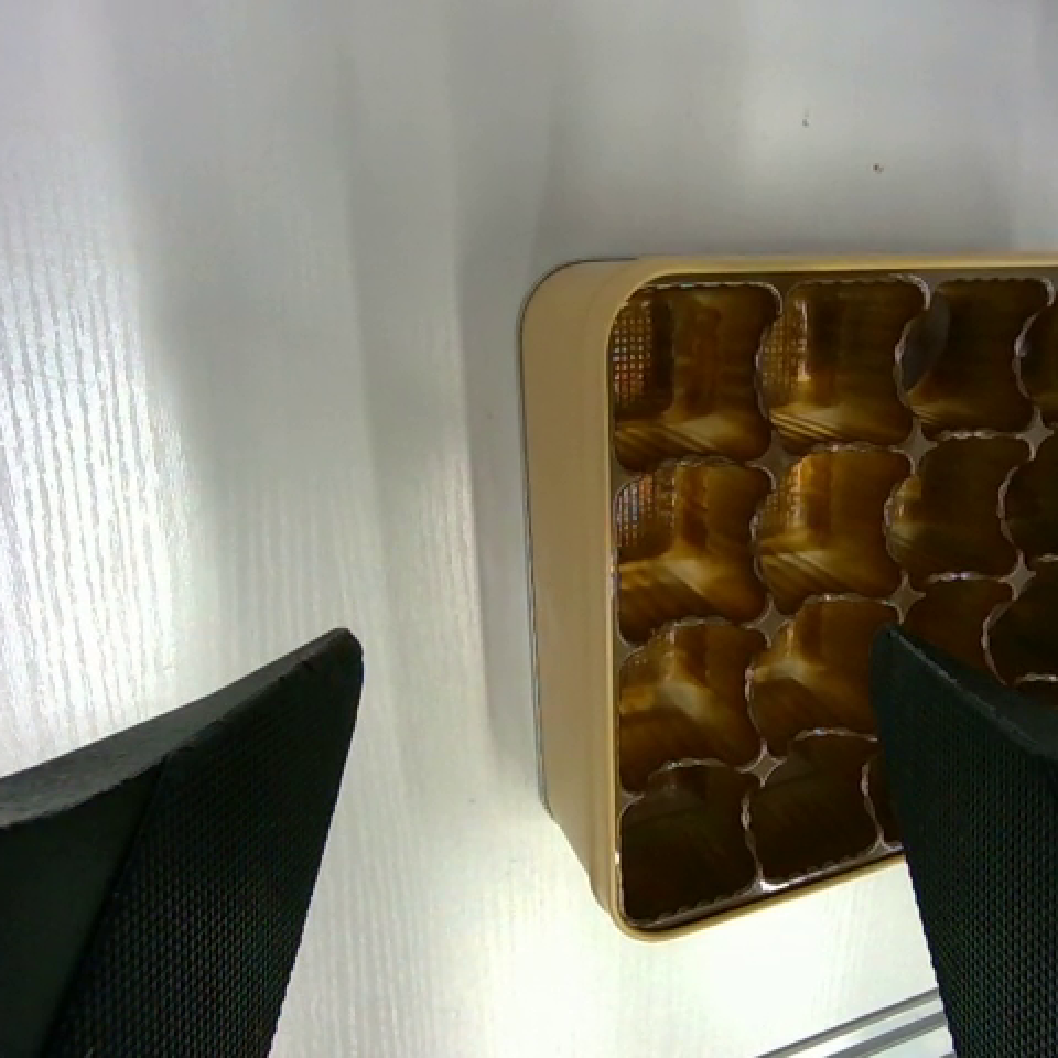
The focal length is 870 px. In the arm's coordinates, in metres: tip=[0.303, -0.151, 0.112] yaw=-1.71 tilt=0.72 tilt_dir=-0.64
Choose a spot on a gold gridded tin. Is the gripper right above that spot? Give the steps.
Gold gridded tin: pixel (565, 554)
Where the gripper would land: (464, 509)
Gap right in the image ≈ 0.019 m
Gap up in the image ≈ -0.006 m
Image right, in the arm's axes = (cos(yaw), sin(yaw)) = (cos(-1.71), sin(-1.71)) = (-0.139, -0.990)
Image up, in the arm's axes = (-sin(yaw), cos(yaw)) = (0.990, -0.139)
Move = gap right · image right + gap up · image up = 0.019 · (-0.139, -0.990) + (-0.006) · (0.990, -0.139) = (-0.009, -0.018) m
Target = tip + move = (0.303, -0.151) + (-0.009, -0.018) = (0.294, -0.169) m
Distance to move = √((-0.009)² + (-0.018)²) = 0.02012 m
Lined up (within 0.02 m)? 0.02012 ≥ 0.02, so no
